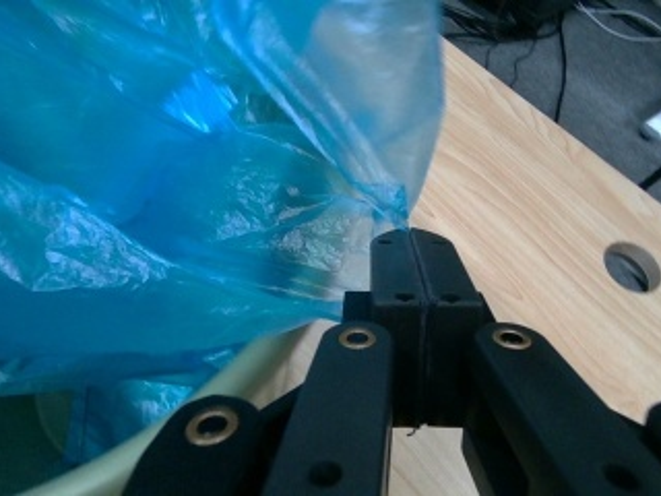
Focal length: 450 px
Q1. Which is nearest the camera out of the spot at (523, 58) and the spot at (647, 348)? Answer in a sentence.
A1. Out of the spot at (523, 58) and the spot at (647, 348), closest to the camera is the spot at (647, 348).

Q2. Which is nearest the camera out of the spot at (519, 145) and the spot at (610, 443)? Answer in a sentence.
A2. Out of the spot at (519, 145) and the spot at (610, 443), closest to the camera is the spot at (610, 443).

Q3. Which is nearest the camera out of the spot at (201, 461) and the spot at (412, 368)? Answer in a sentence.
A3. Out of the spot at (201, 461) and the spot at (412, 368), closest to the camera is the spot at (201, 461).

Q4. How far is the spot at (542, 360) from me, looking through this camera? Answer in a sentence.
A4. The range from the camera to the spot at (542, 360) is 6.4 centimeters.

